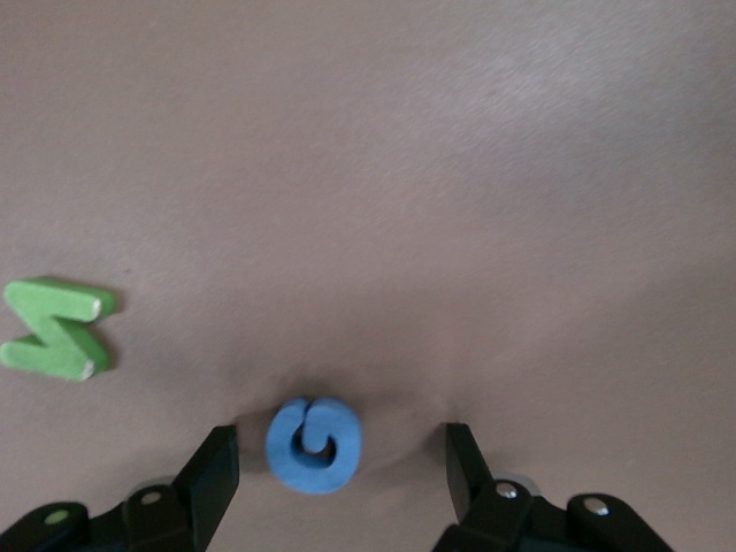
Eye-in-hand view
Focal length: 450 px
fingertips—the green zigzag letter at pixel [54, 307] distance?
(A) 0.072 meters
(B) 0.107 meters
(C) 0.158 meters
B

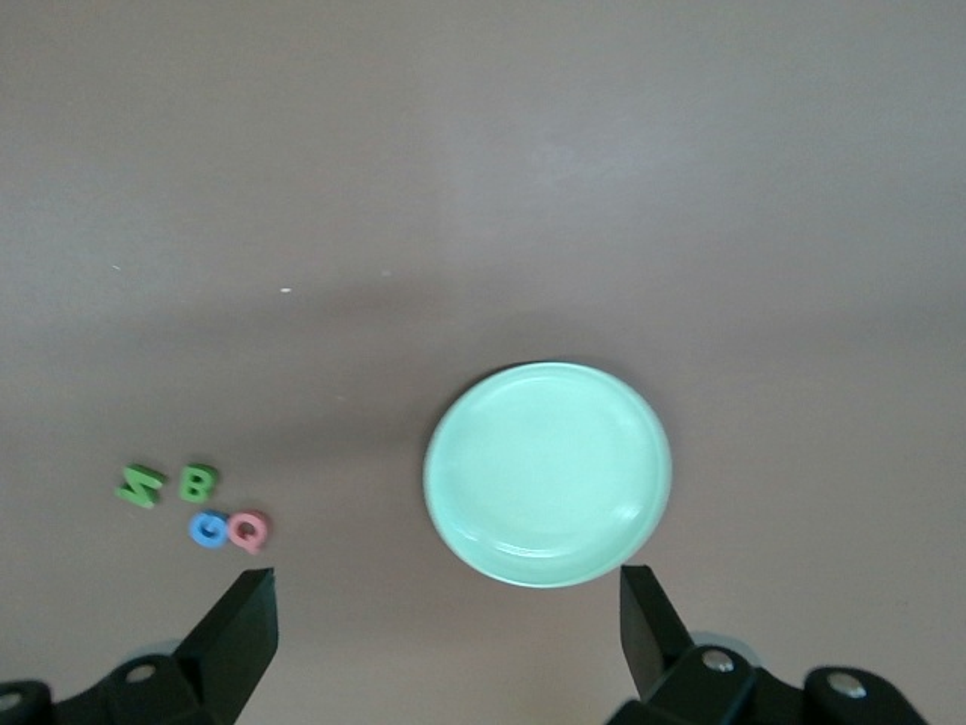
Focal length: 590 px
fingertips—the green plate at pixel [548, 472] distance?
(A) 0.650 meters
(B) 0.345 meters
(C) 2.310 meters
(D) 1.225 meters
B

